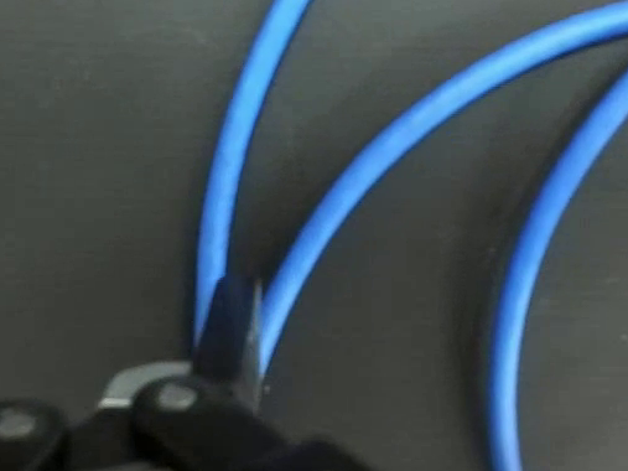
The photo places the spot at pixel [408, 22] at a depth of 16.9 centimeters.
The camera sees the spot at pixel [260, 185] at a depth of 17.9 centimeters.
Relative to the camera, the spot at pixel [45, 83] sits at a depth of 17.5 centimeters.
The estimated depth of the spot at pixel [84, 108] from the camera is 17.6 centimeters.
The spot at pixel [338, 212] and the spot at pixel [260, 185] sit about 1.7 centimeters from each other.
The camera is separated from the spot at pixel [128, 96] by 17.5 centimeters.
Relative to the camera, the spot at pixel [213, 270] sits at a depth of 18.0 centimeters.
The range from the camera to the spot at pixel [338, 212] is 17.6 centimeters.
